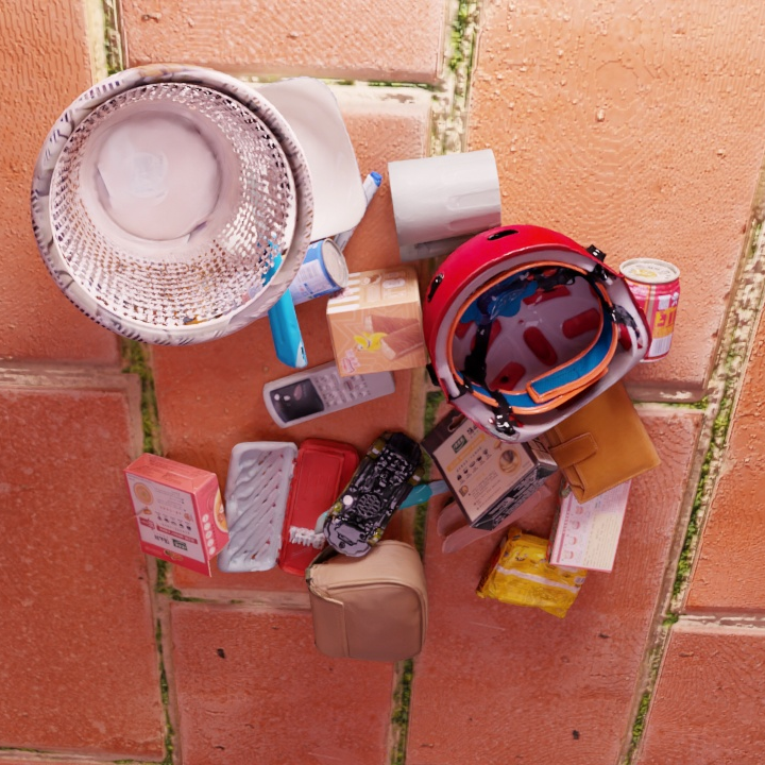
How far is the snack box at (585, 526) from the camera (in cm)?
115.5
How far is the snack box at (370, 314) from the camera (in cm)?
102.8
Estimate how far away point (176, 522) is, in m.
1.15
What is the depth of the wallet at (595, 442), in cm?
110.4
